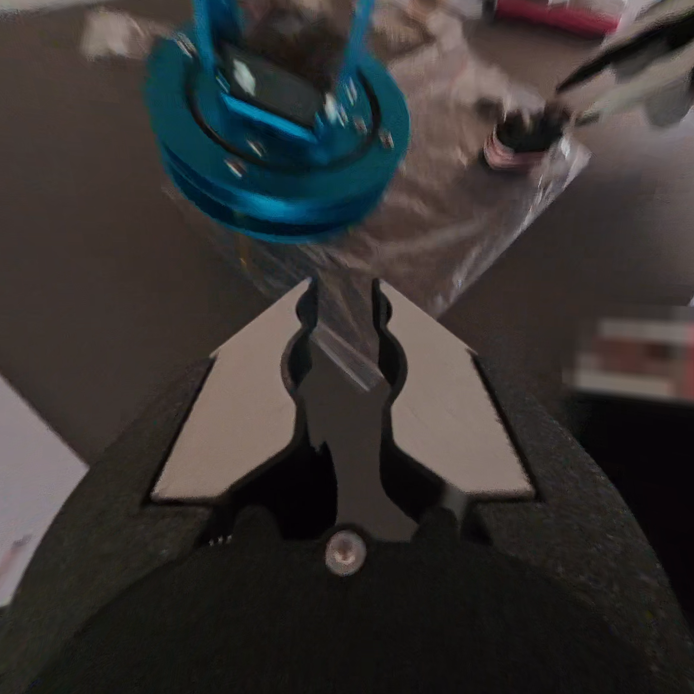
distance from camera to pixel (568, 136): 12 inches
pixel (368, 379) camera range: 8 inches
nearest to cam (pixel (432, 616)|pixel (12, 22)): pixel (432, 616)
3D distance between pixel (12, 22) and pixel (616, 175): 19 inches
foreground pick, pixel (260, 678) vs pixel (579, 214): pixel (260, 678)
